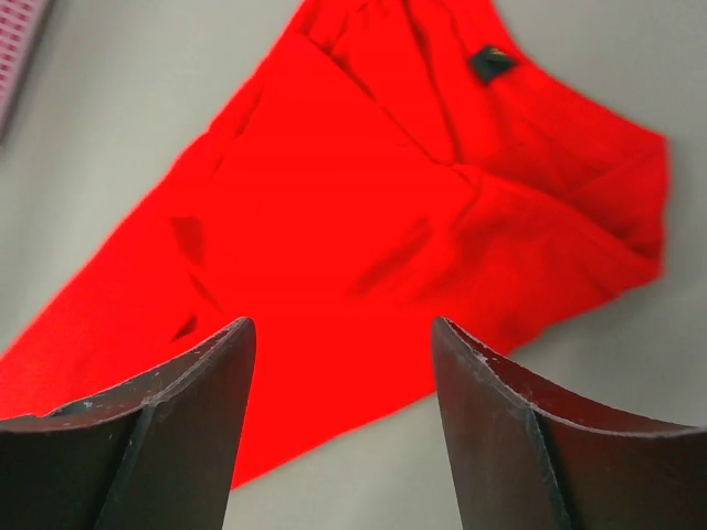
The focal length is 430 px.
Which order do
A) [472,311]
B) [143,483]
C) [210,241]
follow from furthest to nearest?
[210,241] → [472,311] → [143,483]

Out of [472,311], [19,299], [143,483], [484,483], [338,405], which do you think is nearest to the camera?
[143,483]

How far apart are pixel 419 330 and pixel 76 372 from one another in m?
0.312

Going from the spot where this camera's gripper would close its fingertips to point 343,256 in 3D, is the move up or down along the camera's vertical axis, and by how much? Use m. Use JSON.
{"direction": "up", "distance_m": 0.027}

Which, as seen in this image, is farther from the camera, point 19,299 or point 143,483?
point 19,299

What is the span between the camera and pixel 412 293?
0.727ft

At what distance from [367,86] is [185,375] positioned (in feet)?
0.646

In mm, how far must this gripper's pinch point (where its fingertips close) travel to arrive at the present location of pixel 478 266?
88

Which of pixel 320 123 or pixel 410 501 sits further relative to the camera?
pixel 320 123

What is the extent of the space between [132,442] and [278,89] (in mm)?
236

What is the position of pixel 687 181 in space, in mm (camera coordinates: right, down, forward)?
(133, -35, 170)

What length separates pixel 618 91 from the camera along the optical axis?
18.4 centimetres

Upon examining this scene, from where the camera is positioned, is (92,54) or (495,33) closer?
(495,33)

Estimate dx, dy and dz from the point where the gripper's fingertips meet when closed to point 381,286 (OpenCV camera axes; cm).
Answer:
(1.9, -1.1, 8.1)

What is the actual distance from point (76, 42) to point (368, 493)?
46.2 cm

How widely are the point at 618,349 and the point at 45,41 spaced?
55.7 cm

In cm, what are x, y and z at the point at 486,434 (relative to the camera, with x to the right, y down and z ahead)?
(2.8, 3.5, 9.2)

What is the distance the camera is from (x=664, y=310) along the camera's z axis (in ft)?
0.562

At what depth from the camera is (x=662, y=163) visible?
17.3 centimetres

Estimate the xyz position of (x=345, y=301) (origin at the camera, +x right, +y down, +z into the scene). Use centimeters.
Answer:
(-0.5, 1.8, 24.0)

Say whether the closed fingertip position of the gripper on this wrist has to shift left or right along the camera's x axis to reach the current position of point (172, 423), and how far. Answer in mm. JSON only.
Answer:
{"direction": "left", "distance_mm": 29}

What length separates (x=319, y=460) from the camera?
0.246 metres

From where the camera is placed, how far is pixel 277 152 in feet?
0.857

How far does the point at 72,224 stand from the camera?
1.273 ft

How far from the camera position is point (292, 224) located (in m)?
0.255

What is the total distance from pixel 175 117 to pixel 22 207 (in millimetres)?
235

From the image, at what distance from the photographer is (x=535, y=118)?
0.651 ft
